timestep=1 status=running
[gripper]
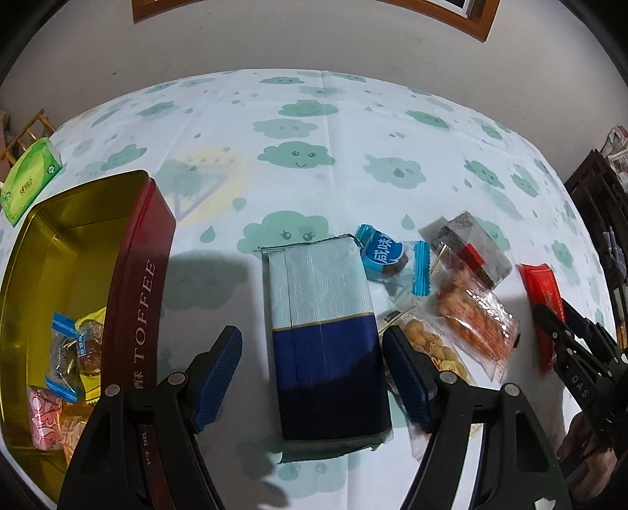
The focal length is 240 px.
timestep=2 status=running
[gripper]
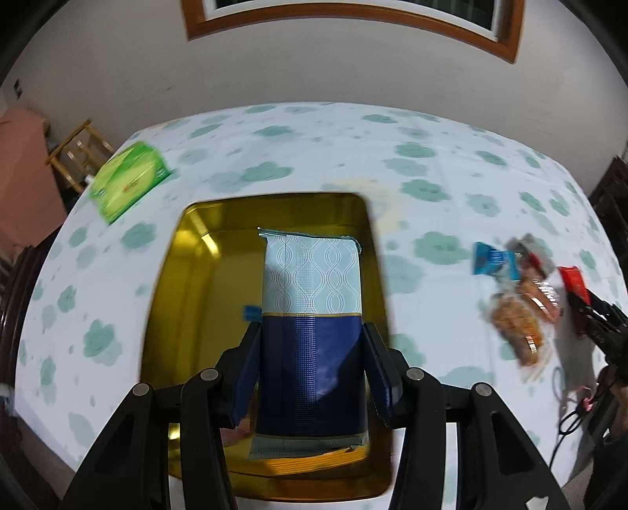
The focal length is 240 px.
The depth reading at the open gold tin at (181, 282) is 198mm.
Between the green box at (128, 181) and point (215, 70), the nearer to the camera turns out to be the green box at (128, 181).
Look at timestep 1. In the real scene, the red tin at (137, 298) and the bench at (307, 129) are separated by 217mm, point to point.
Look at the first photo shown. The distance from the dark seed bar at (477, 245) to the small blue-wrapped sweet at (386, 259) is 76mm.
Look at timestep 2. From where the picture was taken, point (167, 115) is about 945mm away.
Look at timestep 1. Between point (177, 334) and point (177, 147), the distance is 193mm.
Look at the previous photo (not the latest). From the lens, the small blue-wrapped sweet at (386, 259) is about 134mm away.
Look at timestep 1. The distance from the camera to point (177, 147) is 201mm.
